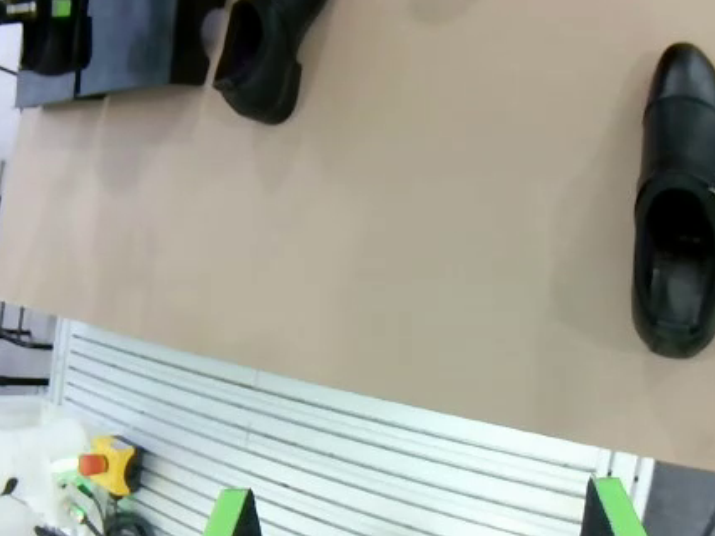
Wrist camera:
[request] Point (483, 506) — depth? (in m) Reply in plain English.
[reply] Maybe 0.656 m.
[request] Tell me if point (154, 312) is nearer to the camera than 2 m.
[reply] yep
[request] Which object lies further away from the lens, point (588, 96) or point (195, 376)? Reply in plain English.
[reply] Farther: point (195, 376)
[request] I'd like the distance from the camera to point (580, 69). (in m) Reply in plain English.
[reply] Roughly 0.535 m.
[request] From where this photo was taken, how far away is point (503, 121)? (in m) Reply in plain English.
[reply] It's about 0.568 m away.
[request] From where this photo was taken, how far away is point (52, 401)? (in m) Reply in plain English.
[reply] The depth is 1.090 m.
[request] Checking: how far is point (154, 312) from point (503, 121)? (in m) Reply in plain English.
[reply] It comes to 0.492 m.
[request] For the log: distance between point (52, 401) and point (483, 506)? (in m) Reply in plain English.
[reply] Approximately 0.870 m.
